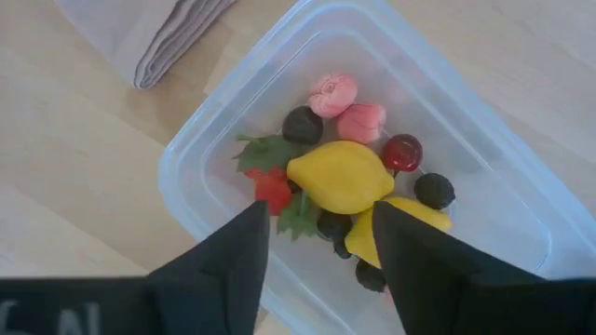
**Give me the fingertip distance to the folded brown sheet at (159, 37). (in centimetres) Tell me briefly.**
Around 15.8 cm, I'd say.

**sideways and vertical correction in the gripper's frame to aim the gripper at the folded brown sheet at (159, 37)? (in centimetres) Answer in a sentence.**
The sideways and vertical offset from the gripper's axis to the folded brown sheet at (159, 37) is 9.7 cm to the left and 6.6 cm up.

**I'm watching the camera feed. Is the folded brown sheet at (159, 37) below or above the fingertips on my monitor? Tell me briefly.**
The folded brown sheet at (159, 37) appears above the fingertips in the 2D image.

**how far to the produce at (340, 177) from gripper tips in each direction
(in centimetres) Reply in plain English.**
Looks like 0.9 cm to the right, 0.2 cm up and 3.6 cm forward.

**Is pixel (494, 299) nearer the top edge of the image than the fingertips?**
No.

